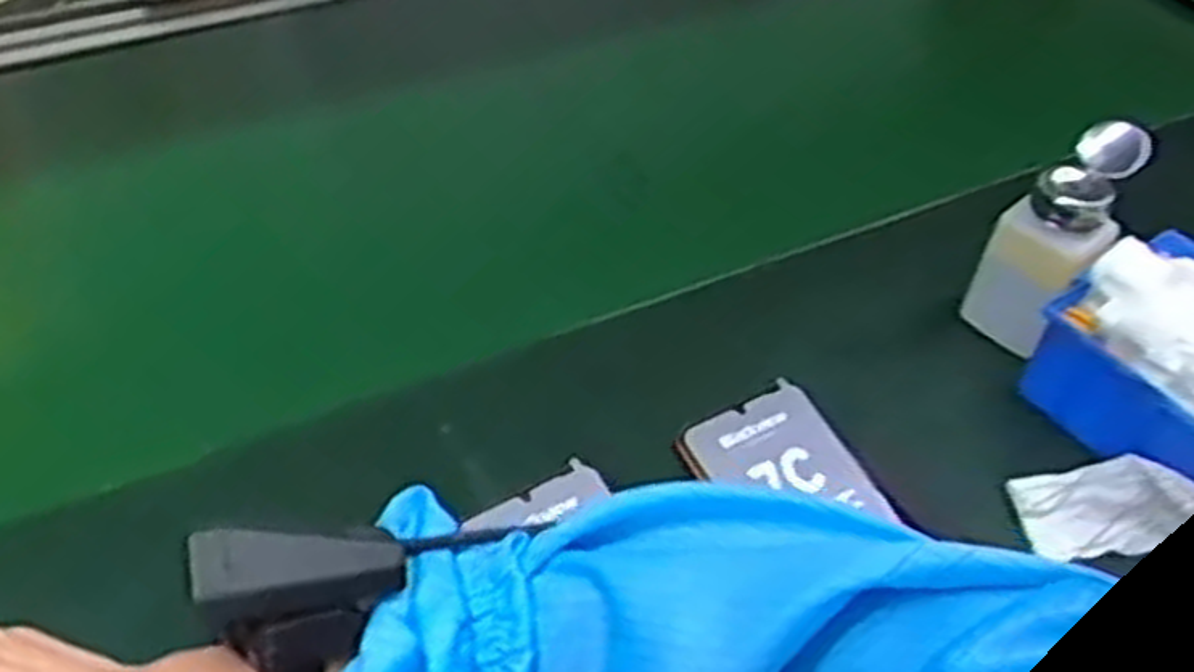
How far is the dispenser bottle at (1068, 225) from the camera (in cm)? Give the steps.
Edges: (1137, 123), (979, 332)
Real span ~ 14.2 cm
Apparent span = sqrt((1137 - 979)**2 + (332 - 123)**2) = 262 px
Focal length ~ 1260 px
Depth = focal length * real span / apparent span = 1260 * 14.2 / 262 = 68.3 cm
